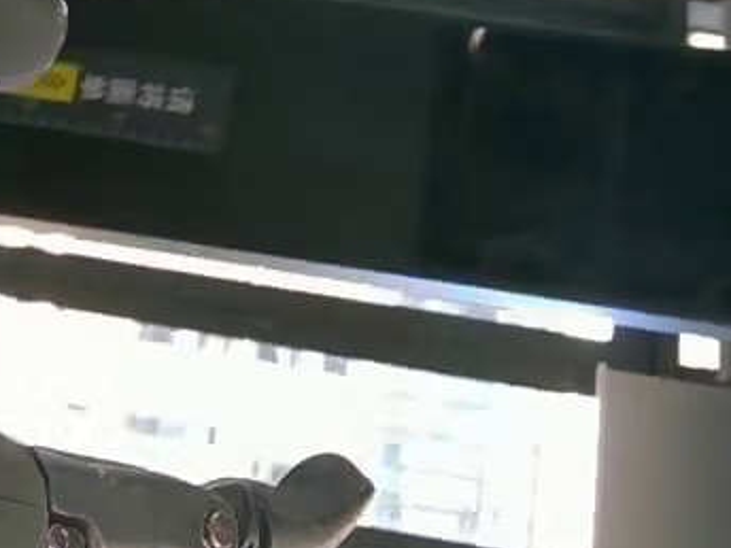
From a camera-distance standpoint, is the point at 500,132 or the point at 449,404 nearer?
the point at 500,132

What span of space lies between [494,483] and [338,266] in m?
1.827

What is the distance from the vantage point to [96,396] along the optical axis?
7.261 ft

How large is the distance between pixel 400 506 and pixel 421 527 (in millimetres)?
64

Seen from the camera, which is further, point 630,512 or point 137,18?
point 630,512

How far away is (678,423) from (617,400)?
0.113 metres

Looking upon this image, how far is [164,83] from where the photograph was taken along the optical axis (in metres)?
0.437

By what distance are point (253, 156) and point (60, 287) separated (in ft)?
6.179

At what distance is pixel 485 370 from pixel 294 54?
1802mm

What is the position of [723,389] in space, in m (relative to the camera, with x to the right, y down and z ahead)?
(0.652, 0.219, 1.904)

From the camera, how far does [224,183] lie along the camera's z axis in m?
0.433

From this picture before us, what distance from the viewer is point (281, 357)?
2220mm

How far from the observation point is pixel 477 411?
7.244 feet

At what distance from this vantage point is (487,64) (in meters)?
0.447

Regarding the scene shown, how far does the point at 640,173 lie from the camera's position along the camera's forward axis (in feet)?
1.465

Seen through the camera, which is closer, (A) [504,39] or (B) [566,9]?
(A) [504,39]

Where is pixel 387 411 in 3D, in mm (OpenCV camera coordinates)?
(42, 320, 2200)

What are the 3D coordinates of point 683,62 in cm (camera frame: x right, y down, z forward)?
(13.8, -9.5, 45.4)

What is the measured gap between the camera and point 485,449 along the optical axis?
2.190 meters

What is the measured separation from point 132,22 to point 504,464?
1.877 m

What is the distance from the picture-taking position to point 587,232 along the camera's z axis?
1.449 ft
